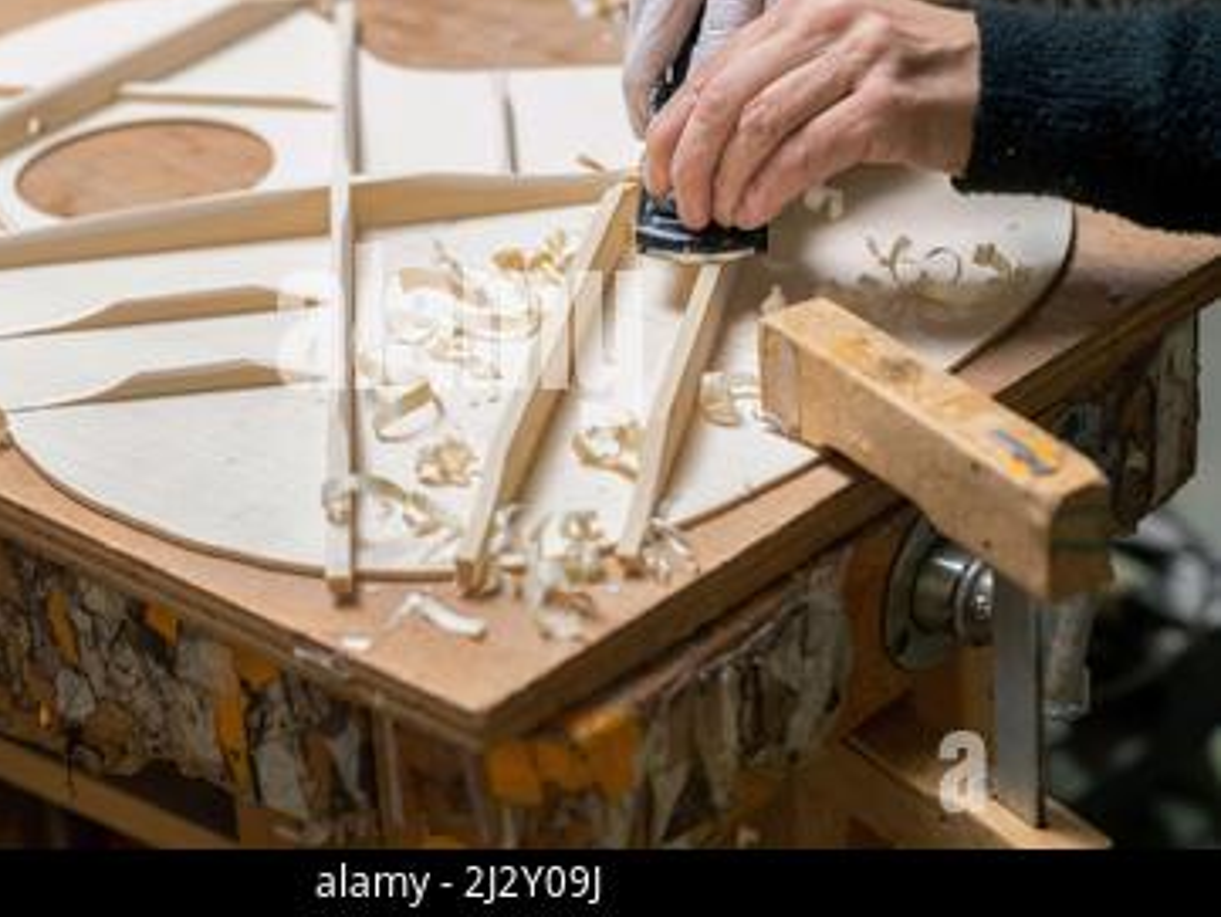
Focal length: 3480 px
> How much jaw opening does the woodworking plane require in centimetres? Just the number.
5
